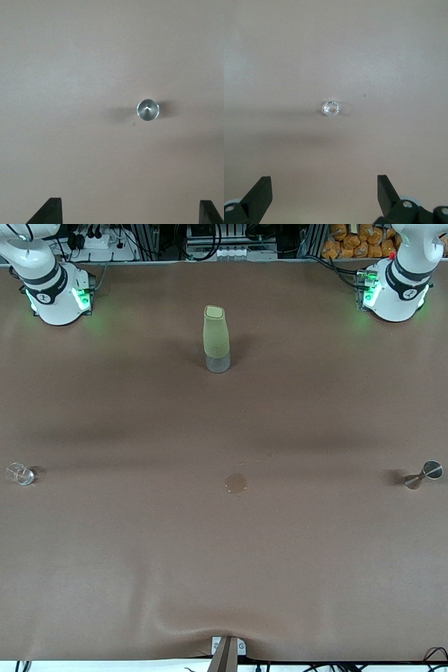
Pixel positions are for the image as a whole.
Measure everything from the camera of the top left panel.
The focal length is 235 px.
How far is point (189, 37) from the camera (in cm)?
60.3
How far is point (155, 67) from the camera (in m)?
0.613
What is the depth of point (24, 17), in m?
0.591
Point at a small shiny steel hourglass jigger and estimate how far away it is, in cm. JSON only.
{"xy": [148, 110], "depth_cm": 52.2}
